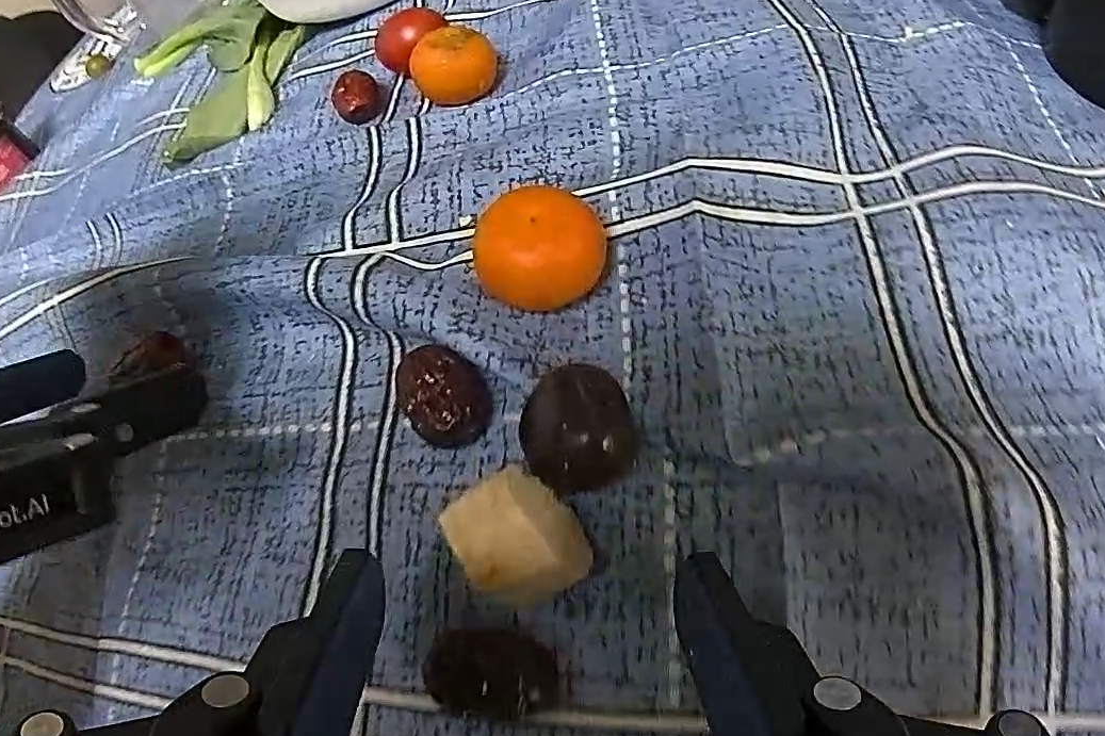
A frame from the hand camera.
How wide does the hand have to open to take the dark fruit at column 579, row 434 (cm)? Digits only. 2.4
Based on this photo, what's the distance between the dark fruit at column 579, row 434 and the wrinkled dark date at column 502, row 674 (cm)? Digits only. 5.1
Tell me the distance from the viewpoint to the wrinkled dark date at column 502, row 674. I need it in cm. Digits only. 12.0
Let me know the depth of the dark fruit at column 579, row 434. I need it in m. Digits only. 0.135
